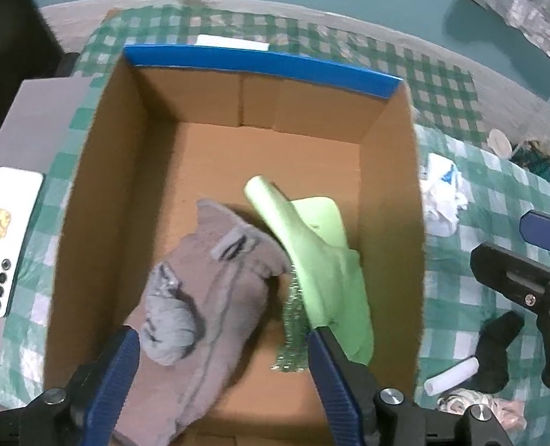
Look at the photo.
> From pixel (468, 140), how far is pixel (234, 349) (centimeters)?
88.0
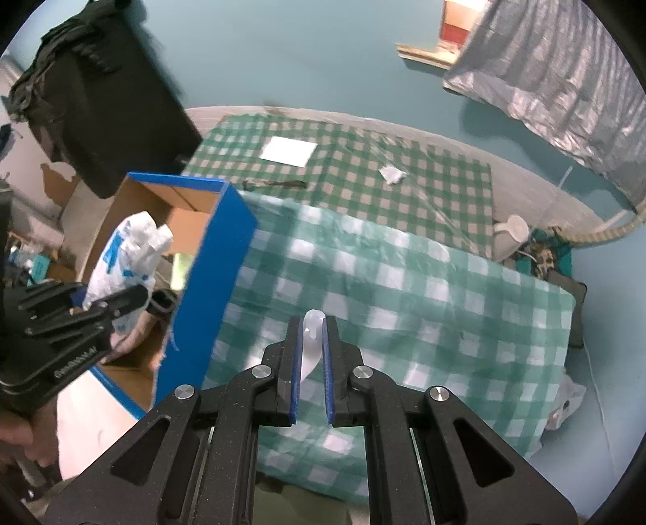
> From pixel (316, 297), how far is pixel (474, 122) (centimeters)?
77.4
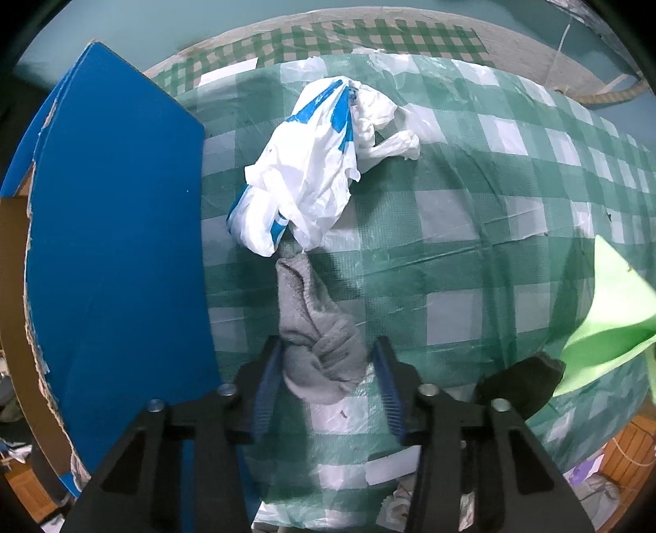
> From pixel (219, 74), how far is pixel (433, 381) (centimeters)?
26.9
